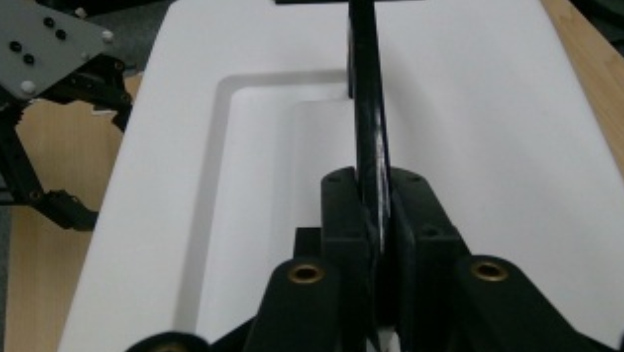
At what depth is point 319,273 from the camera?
0.229ft

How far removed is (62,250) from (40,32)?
0.209 metres

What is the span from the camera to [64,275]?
1.154ft

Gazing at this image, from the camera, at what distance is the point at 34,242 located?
368mm

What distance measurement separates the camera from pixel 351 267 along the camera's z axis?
0.075m

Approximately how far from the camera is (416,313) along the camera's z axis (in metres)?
0.076

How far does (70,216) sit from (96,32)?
11.3cm

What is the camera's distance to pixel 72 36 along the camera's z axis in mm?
228

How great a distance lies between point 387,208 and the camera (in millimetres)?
90

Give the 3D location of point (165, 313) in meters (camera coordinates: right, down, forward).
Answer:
(-0.047, 0.044, 0.142)

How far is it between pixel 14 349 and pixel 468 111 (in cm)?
35.4

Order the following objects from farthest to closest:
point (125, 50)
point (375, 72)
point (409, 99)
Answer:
point (125, 50), point (409, 99), point (375, 72)

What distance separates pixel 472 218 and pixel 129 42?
48.26 inches

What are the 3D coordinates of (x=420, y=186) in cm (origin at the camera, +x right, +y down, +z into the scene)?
(2.4, 0.2, 9.3)

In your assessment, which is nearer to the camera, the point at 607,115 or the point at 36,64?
the point at 36,64

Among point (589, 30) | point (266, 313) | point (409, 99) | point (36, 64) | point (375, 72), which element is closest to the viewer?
point (266, 313)

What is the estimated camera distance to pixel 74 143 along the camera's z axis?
41.5cm

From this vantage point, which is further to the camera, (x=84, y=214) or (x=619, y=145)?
(x=619, y=145)

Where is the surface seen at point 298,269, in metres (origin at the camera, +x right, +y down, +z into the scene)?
(-0.002, 0.015, 0.071)

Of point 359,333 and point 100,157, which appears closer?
point 359,333

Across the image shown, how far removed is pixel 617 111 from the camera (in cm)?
38.7

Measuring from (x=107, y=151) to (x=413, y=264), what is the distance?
393mm

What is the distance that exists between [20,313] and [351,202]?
13.90 inches
